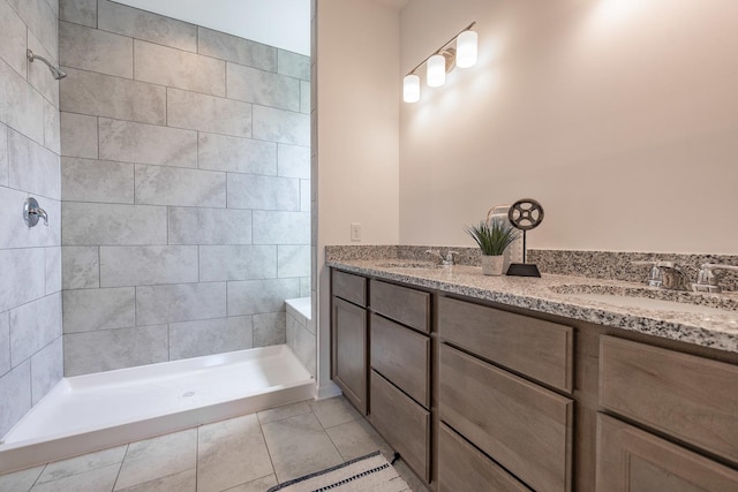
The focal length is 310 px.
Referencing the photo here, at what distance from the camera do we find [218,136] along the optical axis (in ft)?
8.36

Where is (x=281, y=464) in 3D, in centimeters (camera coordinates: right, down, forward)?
(-40, 100, 144)

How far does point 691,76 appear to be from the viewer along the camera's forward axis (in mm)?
955

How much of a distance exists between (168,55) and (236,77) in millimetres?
481

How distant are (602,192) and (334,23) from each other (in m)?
1.85

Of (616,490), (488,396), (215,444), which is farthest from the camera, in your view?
(215,444)

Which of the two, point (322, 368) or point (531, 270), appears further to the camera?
point (322, 368)

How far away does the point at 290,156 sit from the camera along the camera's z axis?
9.27 ft

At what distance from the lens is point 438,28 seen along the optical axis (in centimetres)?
191

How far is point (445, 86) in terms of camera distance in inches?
74.3

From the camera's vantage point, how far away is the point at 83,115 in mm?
2158

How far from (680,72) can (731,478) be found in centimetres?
111

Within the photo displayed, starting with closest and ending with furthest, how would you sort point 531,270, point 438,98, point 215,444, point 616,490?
point 616,490 < point 531,270 < point 215,444 < point 438,98

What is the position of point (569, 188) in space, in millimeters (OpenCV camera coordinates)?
(811, -234, 1271)

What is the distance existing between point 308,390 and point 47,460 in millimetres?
1244

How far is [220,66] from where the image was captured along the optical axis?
255 cm

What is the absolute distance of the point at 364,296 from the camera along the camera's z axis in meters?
1.55

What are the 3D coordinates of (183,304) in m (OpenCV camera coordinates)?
(-1.46, 0.46, 2.47)

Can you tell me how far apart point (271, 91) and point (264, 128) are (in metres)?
0.33

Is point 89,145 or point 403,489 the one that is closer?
point 403,489

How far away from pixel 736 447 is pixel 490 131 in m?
1.43

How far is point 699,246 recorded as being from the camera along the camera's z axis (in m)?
0.94

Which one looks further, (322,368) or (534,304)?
(322,368)
